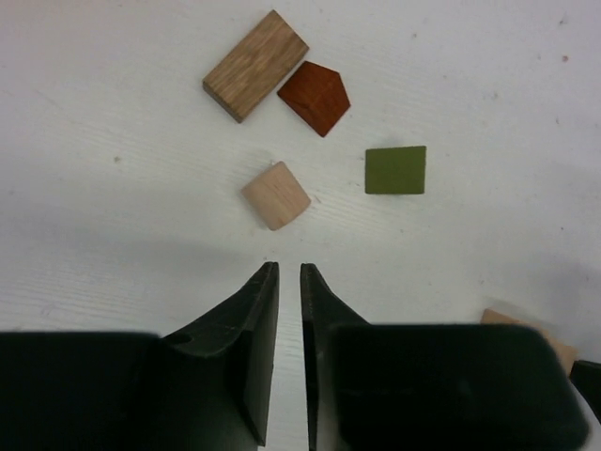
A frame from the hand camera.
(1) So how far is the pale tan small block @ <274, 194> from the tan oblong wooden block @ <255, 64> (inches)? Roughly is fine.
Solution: Around 3 inches, point to point.
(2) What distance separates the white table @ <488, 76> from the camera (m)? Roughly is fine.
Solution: It's roughly 0.26 metres from the lens.
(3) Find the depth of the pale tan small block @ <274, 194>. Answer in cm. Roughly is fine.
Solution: Close to 20 centimetres.
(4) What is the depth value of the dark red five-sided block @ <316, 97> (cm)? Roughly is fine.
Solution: About 21 centimetres.
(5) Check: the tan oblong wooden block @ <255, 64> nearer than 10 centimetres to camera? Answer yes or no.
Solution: no
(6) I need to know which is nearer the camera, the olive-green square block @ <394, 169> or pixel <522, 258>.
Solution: That would be the olive-green square block @ <394, 169>.
